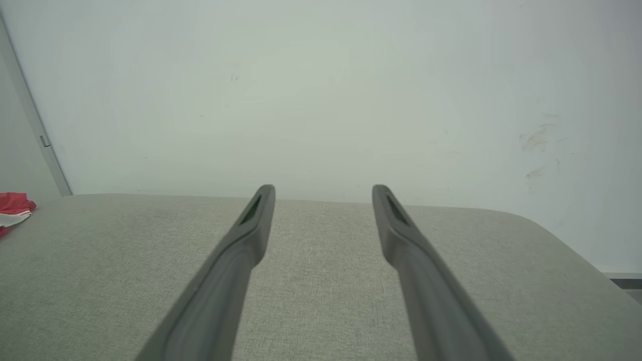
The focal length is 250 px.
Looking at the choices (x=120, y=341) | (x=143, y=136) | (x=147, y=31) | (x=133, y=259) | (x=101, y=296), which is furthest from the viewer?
(x=143, y=136)

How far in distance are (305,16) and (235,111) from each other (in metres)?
0.281

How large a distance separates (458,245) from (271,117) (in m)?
0.499

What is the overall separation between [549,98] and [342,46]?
1.608 feet

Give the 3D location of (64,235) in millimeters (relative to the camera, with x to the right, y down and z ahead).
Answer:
(-426, 97, 391)

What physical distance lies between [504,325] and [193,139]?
74.6cm

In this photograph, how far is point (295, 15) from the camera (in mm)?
546

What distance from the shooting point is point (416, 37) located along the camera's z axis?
531 mm

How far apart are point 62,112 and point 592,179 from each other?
58.62 inches

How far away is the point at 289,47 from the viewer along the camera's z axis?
571mm

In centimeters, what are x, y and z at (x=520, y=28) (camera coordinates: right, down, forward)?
(42.9, -31.9, 49.9)

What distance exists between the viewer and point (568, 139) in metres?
0.562

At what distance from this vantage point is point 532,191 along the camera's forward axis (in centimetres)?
61.4

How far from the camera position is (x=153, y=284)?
294mm

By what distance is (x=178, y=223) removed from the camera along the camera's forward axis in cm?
42.4

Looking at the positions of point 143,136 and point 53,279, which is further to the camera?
point 143,136

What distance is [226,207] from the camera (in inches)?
19.33

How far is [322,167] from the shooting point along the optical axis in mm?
663

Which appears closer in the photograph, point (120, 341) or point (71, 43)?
point (120, 341)

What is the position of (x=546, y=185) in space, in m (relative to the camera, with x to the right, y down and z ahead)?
(0.582, 0.019, 0.605)

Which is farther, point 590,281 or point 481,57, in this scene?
point 481,57

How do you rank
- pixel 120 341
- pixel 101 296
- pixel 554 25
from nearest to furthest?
pixel 120 341
pixel 101 296
pixel 554 25

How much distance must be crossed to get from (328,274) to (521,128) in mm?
588
